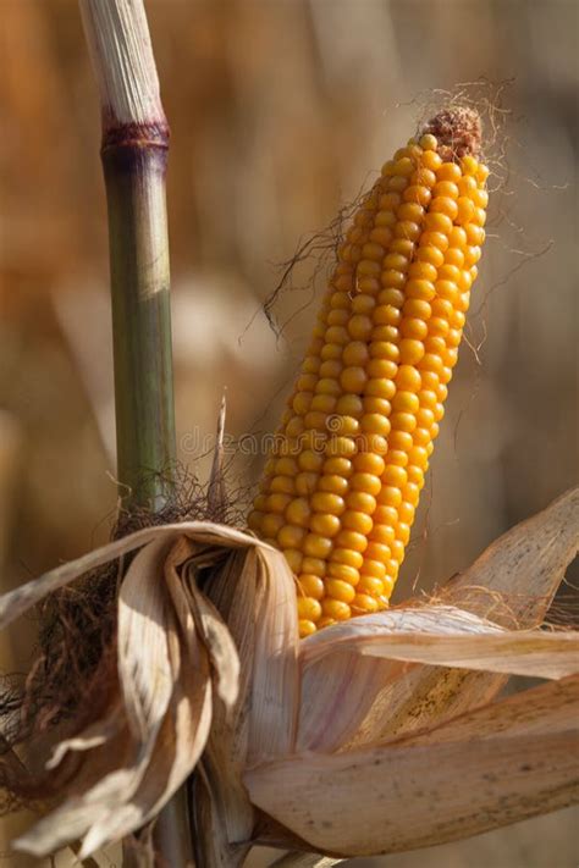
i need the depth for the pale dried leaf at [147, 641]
Approx. 51.6 cm

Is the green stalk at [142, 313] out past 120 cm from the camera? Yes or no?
No

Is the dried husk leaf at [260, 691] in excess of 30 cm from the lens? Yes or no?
Yes

